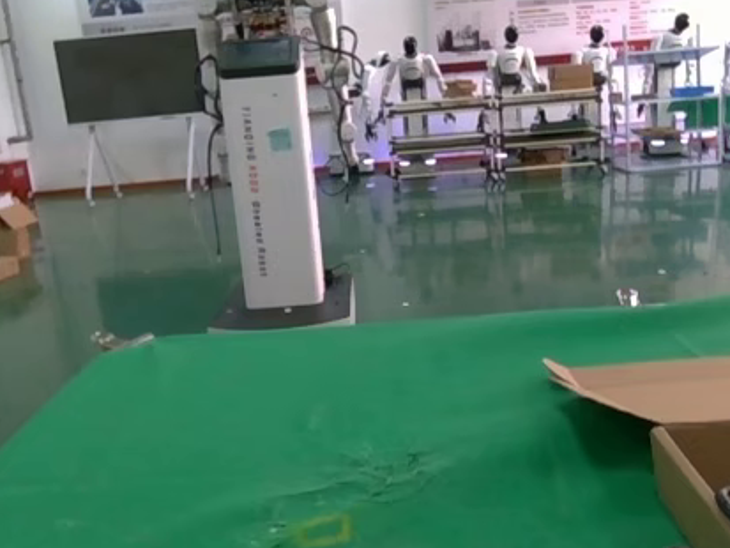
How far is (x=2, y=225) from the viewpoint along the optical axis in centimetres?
484.5

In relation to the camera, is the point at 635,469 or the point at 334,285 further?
the point at 334,285

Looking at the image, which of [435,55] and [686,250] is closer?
[686,250]

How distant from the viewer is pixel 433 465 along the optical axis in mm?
576

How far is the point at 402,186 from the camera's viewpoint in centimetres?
573.7

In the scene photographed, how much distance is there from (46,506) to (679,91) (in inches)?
249.47

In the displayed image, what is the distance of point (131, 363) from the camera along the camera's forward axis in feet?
2.708

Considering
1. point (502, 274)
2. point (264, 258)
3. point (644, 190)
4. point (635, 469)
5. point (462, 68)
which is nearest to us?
point (635, 469)

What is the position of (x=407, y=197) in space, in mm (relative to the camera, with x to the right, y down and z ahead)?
(330, -599, 5424)

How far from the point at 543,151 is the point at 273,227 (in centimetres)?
390.7

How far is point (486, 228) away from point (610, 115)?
89.51 inches

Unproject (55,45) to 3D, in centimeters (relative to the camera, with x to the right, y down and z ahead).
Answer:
(-295.9, -219.1, 657.0)

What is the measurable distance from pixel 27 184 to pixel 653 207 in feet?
18.900

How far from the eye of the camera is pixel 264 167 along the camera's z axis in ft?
8.796

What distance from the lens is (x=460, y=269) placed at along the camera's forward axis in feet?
12.340

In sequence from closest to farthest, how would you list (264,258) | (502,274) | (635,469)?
(635,469) → (264,258) → (502,274)

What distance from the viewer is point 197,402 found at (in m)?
0.721

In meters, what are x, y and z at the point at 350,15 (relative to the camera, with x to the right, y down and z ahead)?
(-0.135, -2.472, 6.610)

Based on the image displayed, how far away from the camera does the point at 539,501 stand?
0.519 meters

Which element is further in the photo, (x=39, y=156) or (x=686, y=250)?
(x=39, y=156)

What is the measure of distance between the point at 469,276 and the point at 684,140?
359.5 centimetres

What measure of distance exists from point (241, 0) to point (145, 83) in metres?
4.298

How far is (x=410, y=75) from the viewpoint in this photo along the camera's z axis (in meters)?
6.045
